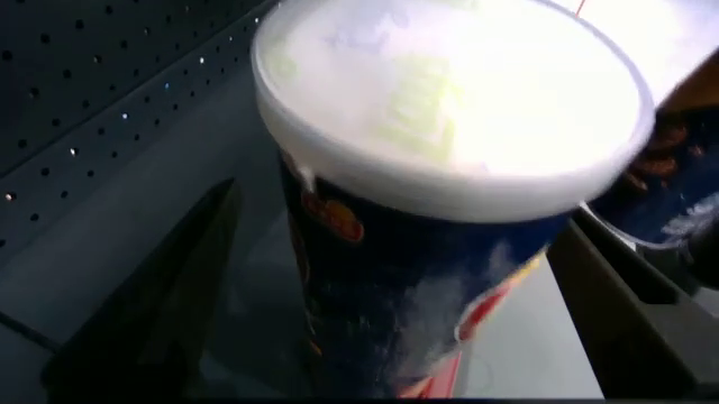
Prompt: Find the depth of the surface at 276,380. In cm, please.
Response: 22.0

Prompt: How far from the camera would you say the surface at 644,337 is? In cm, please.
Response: 8.0

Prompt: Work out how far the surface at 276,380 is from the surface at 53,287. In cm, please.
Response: 16.7

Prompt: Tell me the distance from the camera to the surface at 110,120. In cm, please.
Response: 30.5

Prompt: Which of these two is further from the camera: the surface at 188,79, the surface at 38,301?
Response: surface at 188,79

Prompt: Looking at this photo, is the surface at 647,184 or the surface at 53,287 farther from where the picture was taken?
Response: surface at 53,287

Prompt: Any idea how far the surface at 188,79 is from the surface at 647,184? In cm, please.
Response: 38.4

